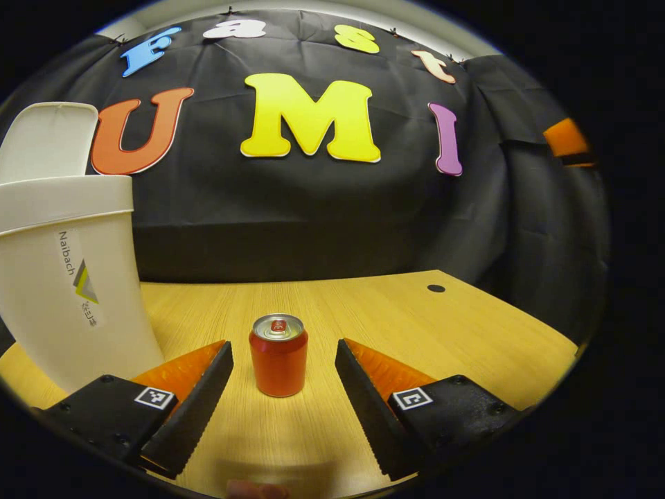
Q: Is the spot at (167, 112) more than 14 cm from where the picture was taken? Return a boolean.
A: true
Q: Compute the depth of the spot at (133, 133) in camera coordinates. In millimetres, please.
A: The distance between the lens and the spot at (133, 133) is 313 mm.
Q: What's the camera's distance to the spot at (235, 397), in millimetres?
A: From where the picture was taken, the spot at (235, 397) is about 187 mm away.
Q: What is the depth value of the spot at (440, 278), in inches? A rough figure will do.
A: The estimated depth of the spot at (440, 278) from the camera is 24 in.
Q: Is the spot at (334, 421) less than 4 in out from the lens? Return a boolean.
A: false
